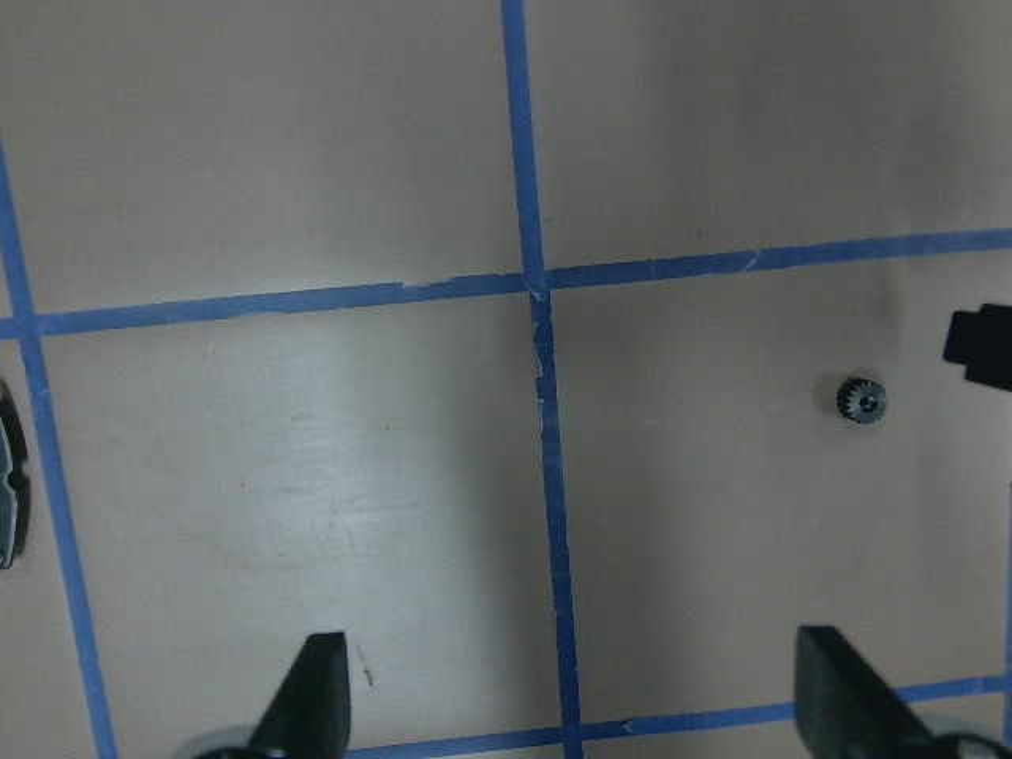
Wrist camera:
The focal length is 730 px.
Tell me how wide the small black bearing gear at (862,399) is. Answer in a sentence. The small black bearing gear at (862,399) is approximately 2.4 centimetres in width.
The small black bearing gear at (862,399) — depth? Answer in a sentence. The small black bearing gear at (862,399) sits 36.3 centimetres from the camera.
